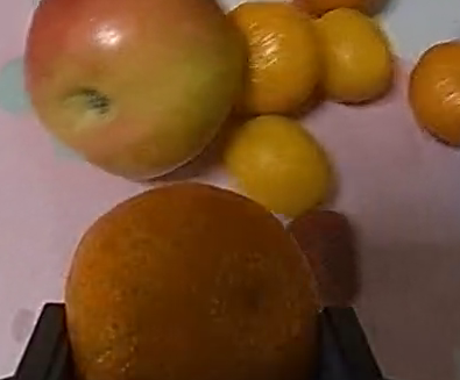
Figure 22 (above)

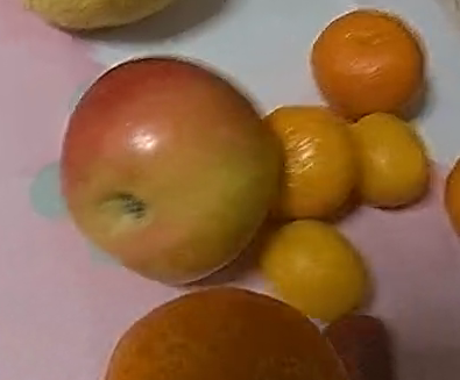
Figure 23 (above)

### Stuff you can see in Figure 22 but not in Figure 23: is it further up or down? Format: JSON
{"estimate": "down"}

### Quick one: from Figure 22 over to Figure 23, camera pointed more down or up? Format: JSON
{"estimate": "up"}

